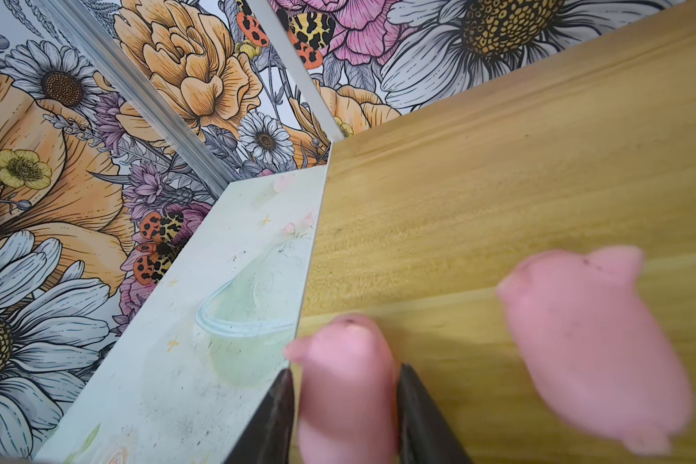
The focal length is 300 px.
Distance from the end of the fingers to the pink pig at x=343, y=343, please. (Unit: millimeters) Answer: From the end effector fingertips to the pink pig at x=343, y=343 it is 17 mm.
